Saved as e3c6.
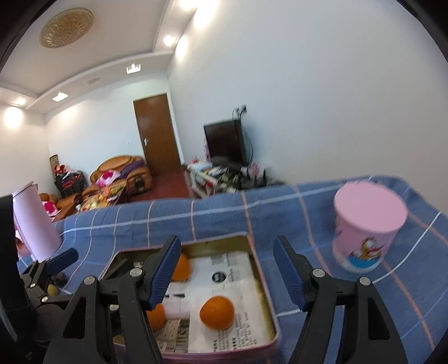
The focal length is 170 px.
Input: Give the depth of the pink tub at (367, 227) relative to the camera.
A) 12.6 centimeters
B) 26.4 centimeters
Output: A)
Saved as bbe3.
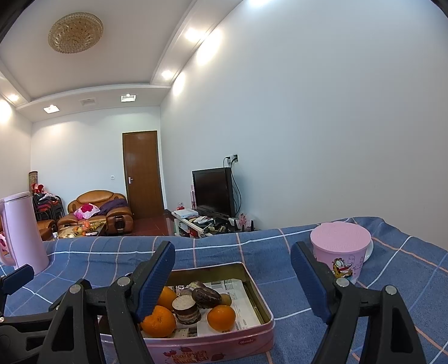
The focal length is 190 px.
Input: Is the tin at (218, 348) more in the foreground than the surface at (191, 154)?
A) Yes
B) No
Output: A)
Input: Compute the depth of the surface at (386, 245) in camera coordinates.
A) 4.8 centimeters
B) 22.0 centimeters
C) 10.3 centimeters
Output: B)
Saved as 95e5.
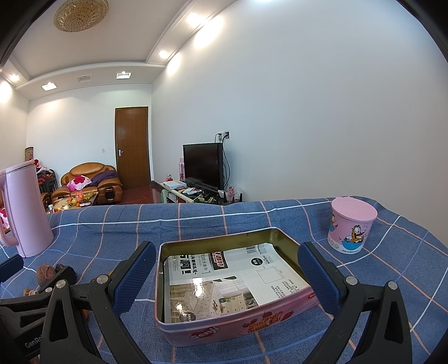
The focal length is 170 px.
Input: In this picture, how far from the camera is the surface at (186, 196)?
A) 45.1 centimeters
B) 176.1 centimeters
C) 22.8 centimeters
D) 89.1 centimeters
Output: B)
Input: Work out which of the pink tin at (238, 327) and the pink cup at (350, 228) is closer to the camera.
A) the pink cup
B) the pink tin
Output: B)
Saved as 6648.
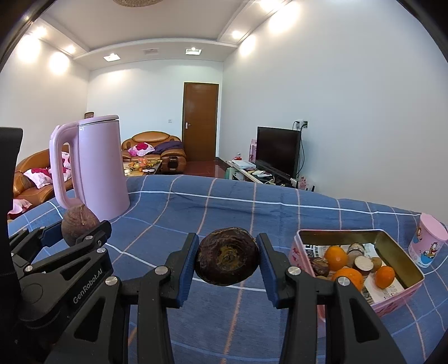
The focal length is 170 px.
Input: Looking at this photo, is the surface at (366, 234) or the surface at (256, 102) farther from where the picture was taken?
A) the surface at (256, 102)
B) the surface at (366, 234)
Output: A)
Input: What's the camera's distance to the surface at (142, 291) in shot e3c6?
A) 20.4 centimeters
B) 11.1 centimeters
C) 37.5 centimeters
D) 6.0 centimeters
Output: D)
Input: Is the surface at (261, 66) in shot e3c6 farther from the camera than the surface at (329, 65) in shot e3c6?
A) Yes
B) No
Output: A)
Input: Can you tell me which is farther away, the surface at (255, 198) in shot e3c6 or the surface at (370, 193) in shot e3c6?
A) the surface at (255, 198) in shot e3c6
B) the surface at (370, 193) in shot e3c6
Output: A)
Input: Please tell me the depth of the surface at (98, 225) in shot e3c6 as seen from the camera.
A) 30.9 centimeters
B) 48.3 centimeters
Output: A)
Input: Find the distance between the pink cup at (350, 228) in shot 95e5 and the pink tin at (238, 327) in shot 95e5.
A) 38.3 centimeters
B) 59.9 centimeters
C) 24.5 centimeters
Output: C)
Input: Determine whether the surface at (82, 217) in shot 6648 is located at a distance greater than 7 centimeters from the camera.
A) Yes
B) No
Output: A)
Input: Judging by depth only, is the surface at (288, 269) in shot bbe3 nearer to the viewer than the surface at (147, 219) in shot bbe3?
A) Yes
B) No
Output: A)
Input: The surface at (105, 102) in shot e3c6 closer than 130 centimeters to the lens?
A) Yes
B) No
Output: B)
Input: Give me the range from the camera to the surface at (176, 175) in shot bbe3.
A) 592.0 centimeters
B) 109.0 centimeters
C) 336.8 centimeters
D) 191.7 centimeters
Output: C)
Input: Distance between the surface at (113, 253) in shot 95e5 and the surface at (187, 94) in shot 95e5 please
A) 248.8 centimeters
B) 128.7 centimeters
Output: A)
